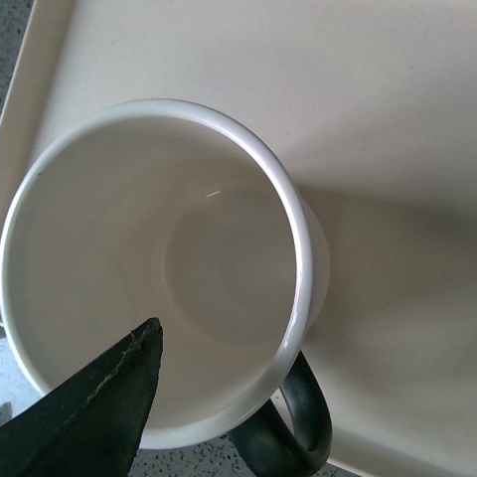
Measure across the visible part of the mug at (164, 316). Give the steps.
Real size ~ 9.2 cm
Opposite edges: (164, 99), (164, 447)
Size in pixels = 447 - 99 = 348 px
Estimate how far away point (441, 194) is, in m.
0.176
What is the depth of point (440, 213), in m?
0.175
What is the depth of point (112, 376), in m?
0.076
